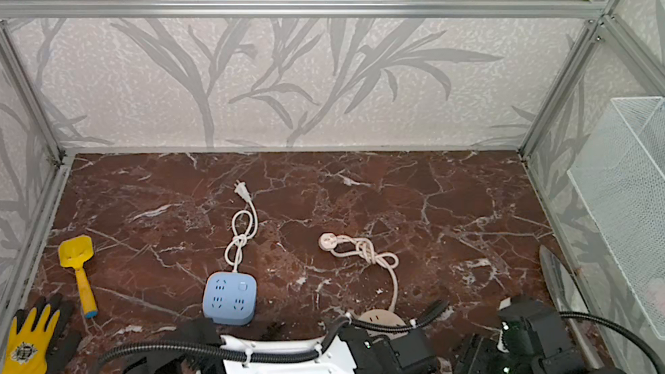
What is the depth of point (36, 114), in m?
1.143
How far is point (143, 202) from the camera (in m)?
1.143
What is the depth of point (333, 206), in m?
1.133
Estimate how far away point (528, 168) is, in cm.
127.5
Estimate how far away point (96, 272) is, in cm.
102.2
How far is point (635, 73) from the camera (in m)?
0.883
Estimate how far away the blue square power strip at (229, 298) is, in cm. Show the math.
Physical size ~ 10.8 cm
Opposite edges: (201, 298), (257, 298)
Size in the image = 257 - 201 = 56 px
Focal length ~ 500 px
Depth = focal length * physical size / size in the image = 500 * 10.8 / 56 = 96.4 cm
